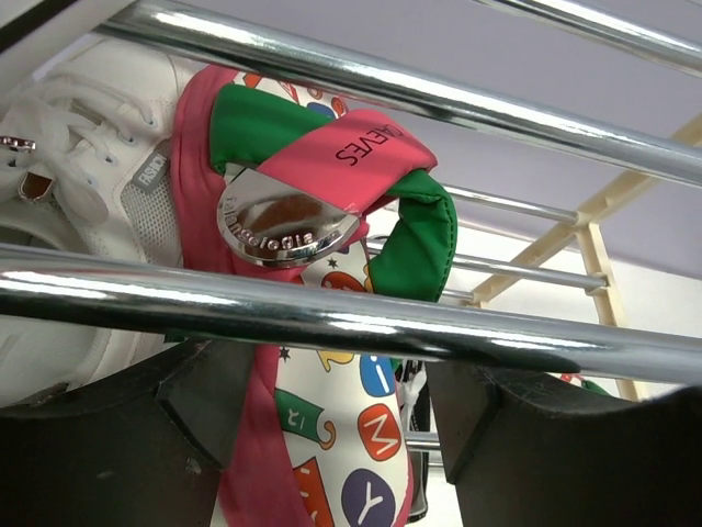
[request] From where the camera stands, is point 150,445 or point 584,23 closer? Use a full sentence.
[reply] Of point 150,445 and point 584,23, the lower depth value goes to point 150,445.
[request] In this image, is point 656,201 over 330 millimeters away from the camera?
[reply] yes
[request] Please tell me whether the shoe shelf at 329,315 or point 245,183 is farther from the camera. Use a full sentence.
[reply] Looking at the shoe shelf at 329,315 and point 245,183, the one further back is point 245,183.
